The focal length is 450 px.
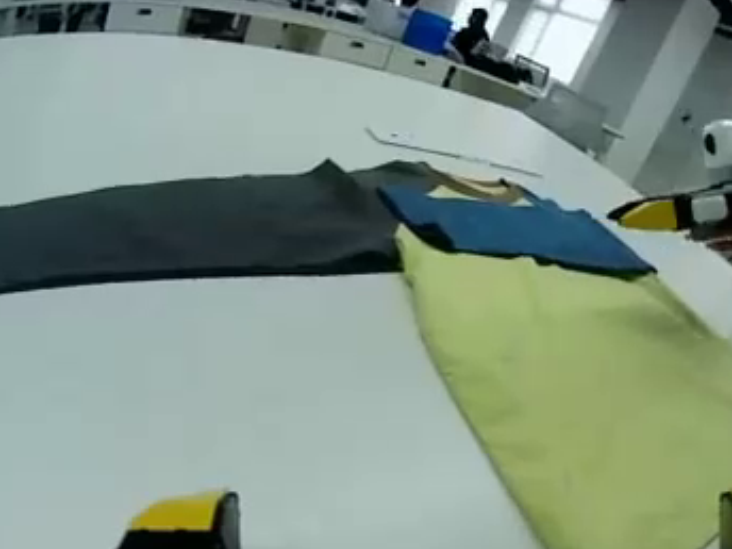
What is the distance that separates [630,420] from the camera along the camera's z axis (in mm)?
220

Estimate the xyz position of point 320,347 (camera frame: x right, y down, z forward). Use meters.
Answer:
(-0.023, 0.035, 0.218)

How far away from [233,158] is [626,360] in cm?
35.8

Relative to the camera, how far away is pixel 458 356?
23.3cm

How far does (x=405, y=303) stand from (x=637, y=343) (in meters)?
0.187

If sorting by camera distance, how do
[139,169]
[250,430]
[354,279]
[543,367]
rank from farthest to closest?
1. [139,169]
2. [354,279]
3. [543,367]
4. [250,430]

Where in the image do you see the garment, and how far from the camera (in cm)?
(592, 394), 23.3 cm

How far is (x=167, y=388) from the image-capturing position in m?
0.172

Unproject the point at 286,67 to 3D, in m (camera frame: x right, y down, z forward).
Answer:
(-0.170, -0.391, 0.787)

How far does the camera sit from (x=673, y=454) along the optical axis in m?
0.202

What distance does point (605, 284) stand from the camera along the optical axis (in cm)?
36.9

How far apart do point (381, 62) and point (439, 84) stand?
16.08 inches

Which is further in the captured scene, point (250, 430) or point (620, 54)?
point (620, 54)

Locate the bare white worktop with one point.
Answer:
[30,426]

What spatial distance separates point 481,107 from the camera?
1.066 meters

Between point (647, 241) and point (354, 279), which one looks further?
point (647, 241)

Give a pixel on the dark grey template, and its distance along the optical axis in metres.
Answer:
(169, 228), 0.265 metres

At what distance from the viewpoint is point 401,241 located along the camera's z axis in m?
0.316

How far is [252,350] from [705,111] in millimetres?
5513

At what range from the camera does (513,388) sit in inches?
8.75
